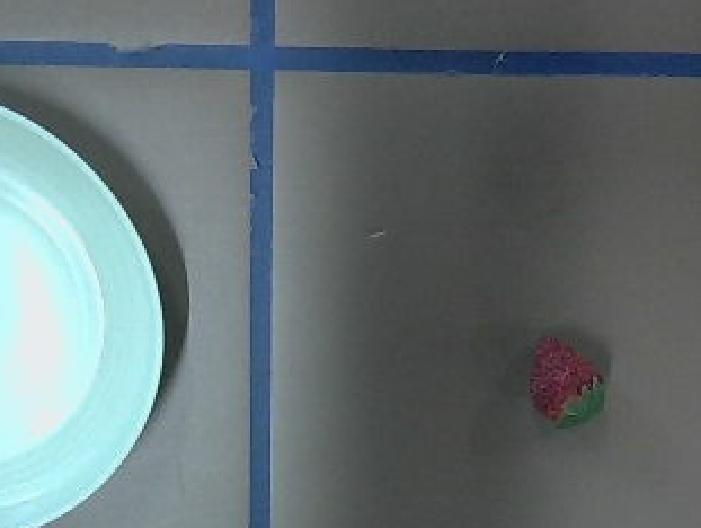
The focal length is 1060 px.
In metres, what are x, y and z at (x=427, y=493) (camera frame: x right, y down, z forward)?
(0.035, 0.105, 0.479)

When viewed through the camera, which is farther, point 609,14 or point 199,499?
point 199,499

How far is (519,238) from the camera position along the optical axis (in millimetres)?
457

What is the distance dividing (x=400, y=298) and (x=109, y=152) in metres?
0.138

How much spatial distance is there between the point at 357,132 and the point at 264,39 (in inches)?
2.09

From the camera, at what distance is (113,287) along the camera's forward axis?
1.475ft

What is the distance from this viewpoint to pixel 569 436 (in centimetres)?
47.4

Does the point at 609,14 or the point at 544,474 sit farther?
the point at 544,474

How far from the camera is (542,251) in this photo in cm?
45.8

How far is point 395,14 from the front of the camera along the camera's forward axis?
1.442 feet

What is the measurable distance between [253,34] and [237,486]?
0.650 ft

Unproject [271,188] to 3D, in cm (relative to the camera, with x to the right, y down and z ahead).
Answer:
(-3.3, -3.2, 45.2)

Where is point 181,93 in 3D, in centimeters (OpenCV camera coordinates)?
(-7.0, -7.0, 44.4)

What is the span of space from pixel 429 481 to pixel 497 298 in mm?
90

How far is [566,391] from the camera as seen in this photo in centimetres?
44.1

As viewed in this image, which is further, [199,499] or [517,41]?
[199,499]

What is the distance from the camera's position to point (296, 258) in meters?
0.458

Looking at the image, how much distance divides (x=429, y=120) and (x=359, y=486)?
16.6cm

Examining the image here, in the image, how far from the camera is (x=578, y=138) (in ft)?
1.476

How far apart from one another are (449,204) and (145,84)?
0.447 ft

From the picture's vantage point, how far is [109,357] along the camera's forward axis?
17.94 inches
